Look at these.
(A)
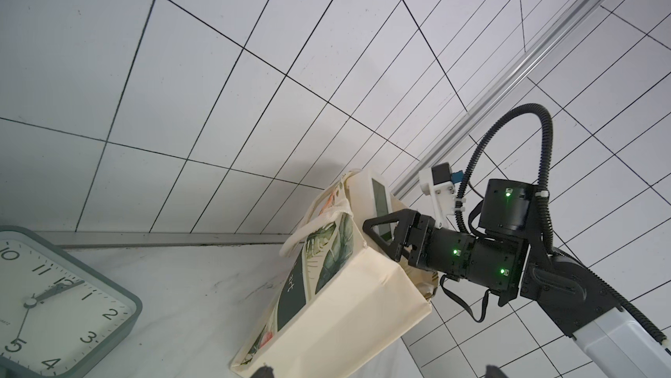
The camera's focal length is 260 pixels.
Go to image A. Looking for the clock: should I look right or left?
Left.

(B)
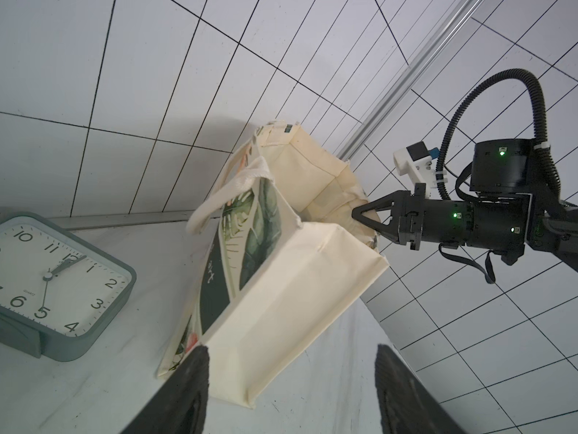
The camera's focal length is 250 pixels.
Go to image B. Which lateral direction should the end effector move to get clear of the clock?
Right.

